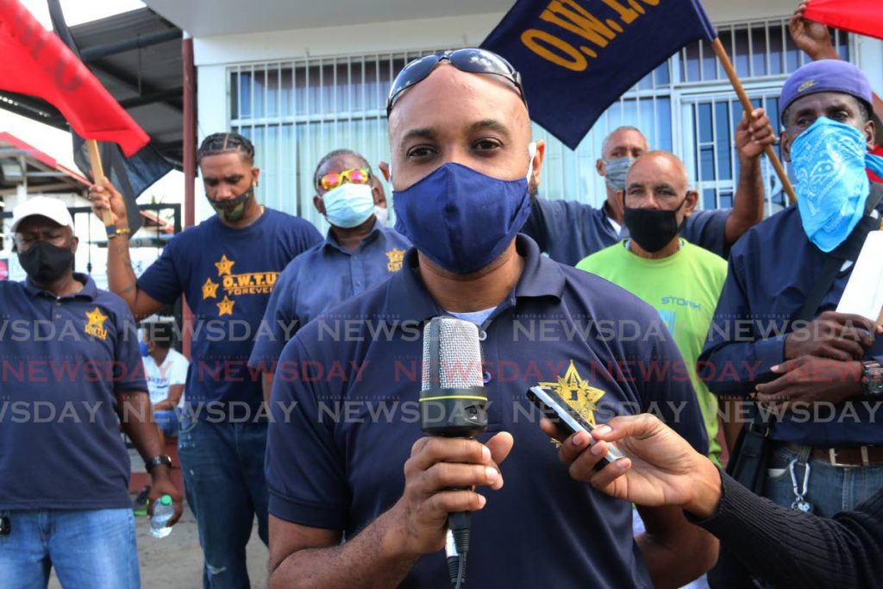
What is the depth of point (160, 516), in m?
4.090
